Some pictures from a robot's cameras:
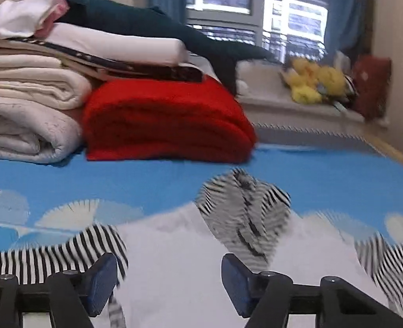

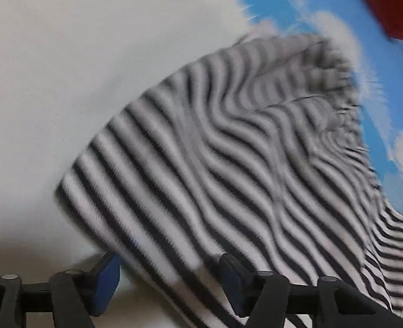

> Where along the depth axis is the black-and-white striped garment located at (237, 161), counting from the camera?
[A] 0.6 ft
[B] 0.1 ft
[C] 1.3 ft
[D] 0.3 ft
A
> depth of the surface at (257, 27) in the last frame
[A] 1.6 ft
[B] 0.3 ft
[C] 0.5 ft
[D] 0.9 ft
D
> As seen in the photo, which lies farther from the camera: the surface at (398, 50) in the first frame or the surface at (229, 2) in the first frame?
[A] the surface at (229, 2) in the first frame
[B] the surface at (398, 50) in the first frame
A
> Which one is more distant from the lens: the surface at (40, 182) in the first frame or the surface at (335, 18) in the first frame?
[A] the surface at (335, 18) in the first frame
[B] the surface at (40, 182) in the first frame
A
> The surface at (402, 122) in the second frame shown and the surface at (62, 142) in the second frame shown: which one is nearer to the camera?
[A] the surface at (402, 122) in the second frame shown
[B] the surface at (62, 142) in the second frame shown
B
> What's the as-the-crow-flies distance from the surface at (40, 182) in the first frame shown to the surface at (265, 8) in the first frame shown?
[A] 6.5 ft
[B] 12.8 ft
A
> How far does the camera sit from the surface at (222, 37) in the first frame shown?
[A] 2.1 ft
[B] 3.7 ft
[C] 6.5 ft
C
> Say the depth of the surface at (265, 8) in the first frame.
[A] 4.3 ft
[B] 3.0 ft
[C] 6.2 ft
C
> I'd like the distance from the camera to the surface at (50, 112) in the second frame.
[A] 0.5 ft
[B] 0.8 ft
A
